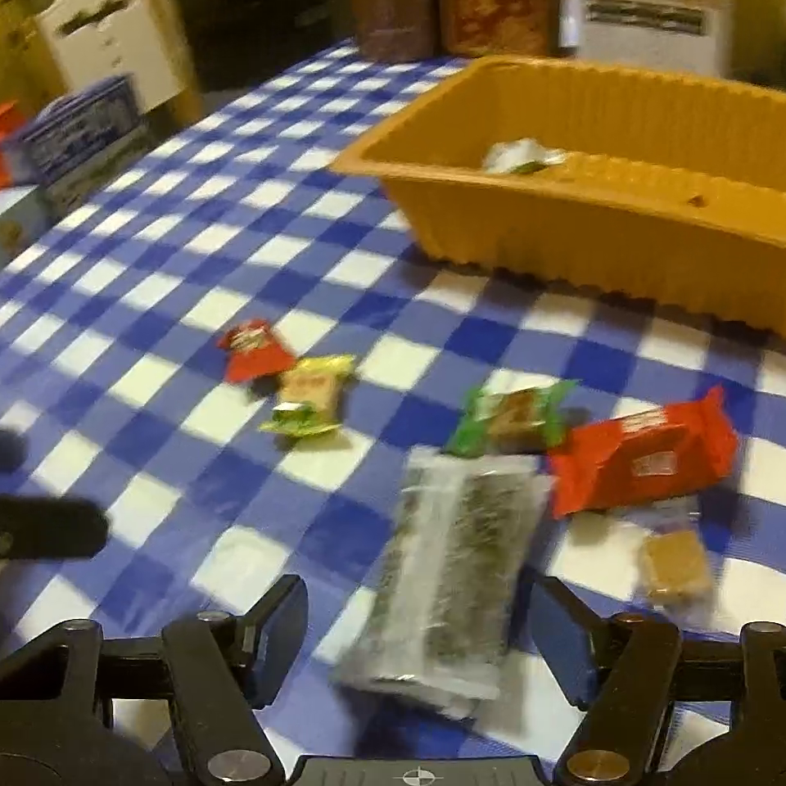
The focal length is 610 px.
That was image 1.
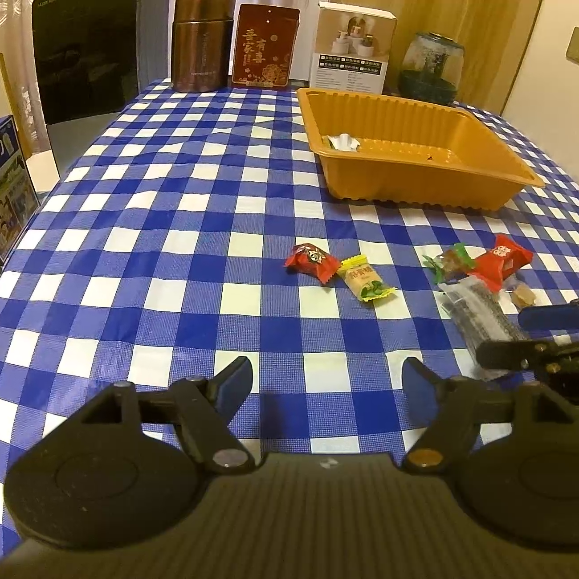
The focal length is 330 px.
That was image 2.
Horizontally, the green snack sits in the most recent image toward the right.
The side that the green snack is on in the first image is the right.
